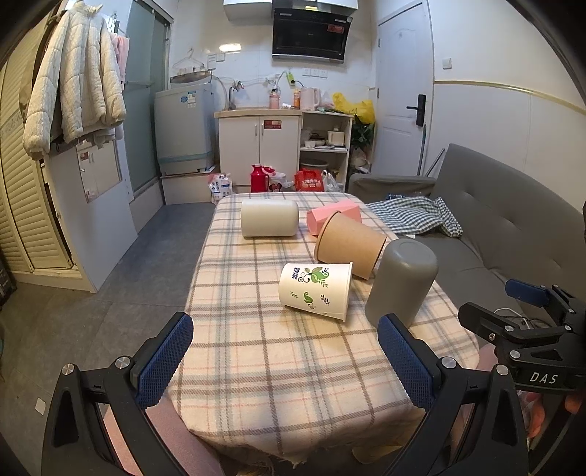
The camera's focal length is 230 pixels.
### I'd like to know the width of the leaf-printed white cup at column 318, row 288. Reply in plain English.
A grasp on the leaf-printed white cup at column 318, row 288 requires a jaw opening of about 57 mm.

### Quick check: how far is the checked cloth at column 269, row 377 from the brown paper cup at column 344, row 240? Reply in plain English.
The distance separating the checked cloth at column 269, row 377 and the brown paper cup at column 344, row 240 is roughly 202 mm.

### From where the camera stands, is the checked cloth at column 269, row 377 or the brown paper cup at column 344, row 240 closer? Reply in plain English.
From the camera's viewpoint, the closer of the checked cloth at column 269, row 377 and the brown paper cup at column 344, row 240 is the checked cloth.

### In this picture, how far from the camera is the leaf-printed white cup at column 318, row 288? Reply in plain English.
The distance from the camera to the leaf-printed white cup at column 318, row 288 comes out to 242 mm.

